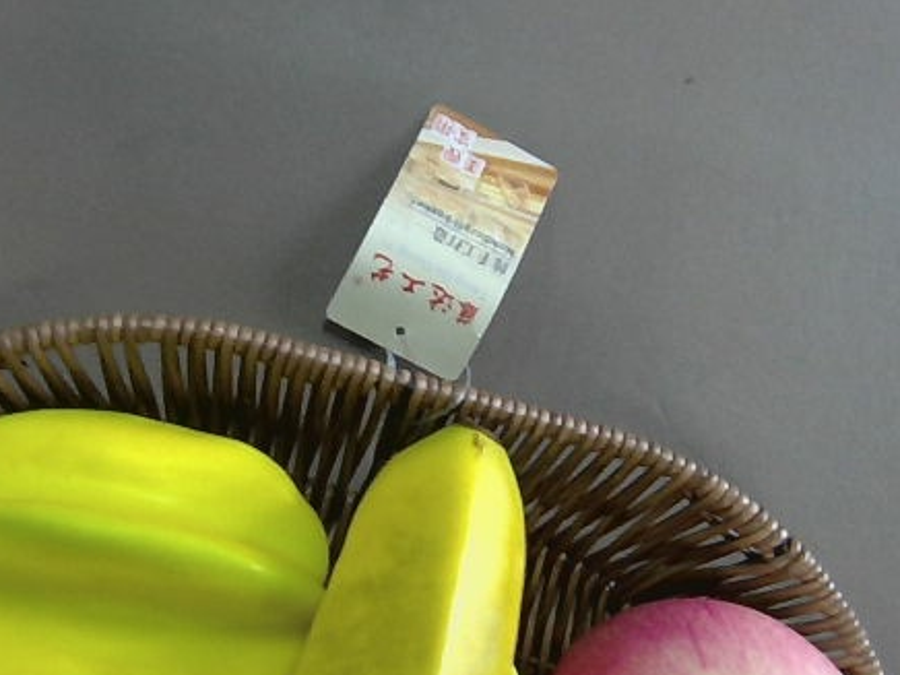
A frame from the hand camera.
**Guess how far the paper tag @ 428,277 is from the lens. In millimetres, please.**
268 mm.

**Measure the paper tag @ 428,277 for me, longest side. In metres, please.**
0.071 m.

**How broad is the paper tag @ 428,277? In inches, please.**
1.7 in.

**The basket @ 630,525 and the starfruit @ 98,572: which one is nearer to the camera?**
The starfruit.

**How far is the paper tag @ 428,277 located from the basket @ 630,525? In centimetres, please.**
8.8 cm.

